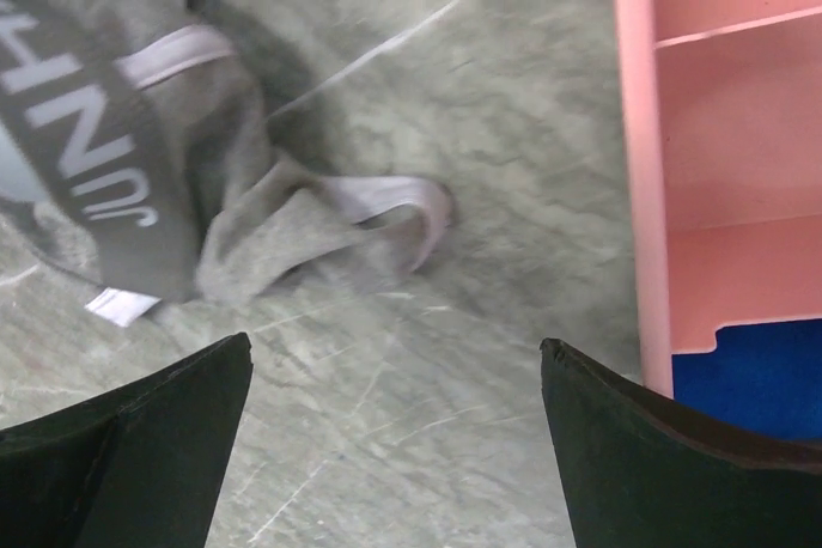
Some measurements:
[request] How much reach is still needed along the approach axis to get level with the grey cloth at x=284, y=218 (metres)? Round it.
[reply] Estimated 0.04 m.
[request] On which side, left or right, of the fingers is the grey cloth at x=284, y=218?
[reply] From what I can see, left.
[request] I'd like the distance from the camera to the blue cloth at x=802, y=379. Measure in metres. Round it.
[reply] Close to 0.17 m.
